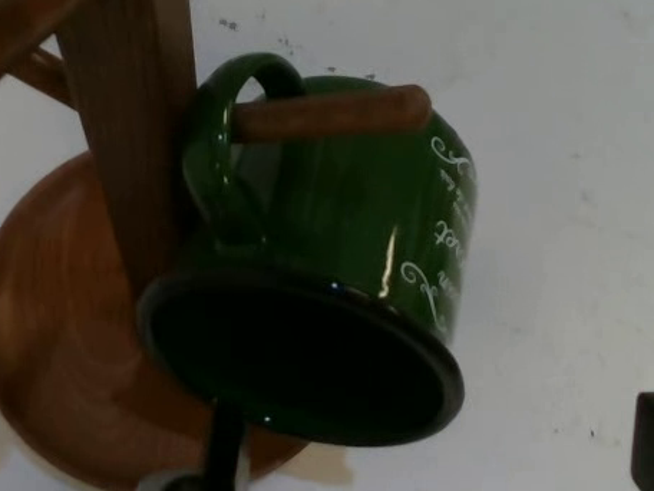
| the spot at pixel (x=93, y=365) ↔ the spot at pixel (x=164, y=66) distance (m) | 0.172 |
| camera depth of the spot at pixel (x=164, y=66) (m) | 0.186 |
| viewer distance to the spot at pixel (x=95, y=434) (m) | 0.313 |
